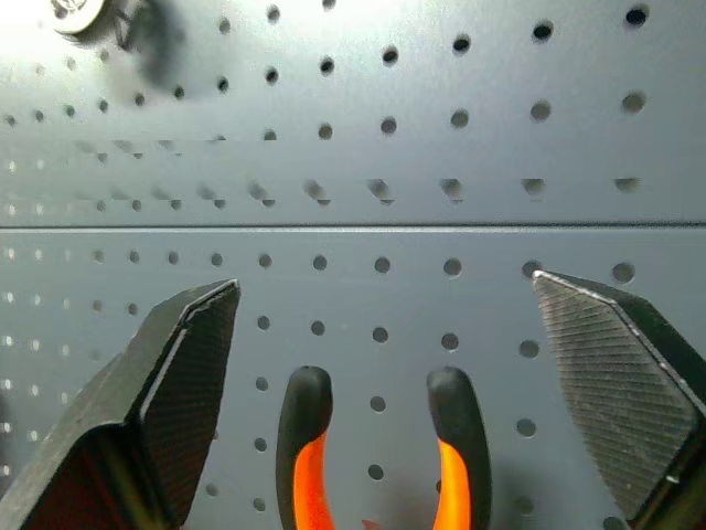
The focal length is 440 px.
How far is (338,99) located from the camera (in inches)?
6.93

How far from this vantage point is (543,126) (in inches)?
5.86

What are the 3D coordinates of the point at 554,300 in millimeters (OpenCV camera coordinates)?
(45, 8, 94)

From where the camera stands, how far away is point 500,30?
6.00 inches

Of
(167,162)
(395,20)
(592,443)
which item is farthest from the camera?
(167,162)

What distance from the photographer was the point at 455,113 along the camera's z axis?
0.159 m

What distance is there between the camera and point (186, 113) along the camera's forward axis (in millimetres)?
206

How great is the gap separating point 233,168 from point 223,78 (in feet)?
0.136

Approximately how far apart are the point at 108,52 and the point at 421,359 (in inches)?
8.60

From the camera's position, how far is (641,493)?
6.7 cm

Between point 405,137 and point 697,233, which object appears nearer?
point 697,233

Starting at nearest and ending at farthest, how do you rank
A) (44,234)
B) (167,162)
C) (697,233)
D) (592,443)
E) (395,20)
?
1. (592,443)
2. (697,233)
3. (395,20)
4. (167,162)
5. (44,234)

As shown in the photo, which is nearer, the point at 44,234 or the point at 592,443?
the point at 592,443

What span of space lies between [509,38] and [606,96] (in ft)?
0.127

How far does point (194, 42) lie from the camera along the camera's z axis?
202mm

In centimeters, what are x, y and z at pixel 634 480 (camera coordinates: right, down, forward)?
(4.6, 3.4, 6.8)

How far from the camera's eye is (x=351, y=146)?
0.574ft

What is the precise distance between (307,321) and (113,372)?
4.77 inches

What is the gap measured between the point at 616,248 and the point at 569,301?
7.1 cm

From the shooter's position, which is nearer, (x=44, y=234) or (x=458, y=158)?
(x=458, y=158)

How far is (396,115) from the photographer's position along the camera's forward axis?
0.549 ft

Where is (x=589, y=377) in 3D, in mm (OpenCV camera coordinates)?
(45, 21, 81)

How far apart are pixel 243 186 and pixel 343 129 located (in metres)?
0.053
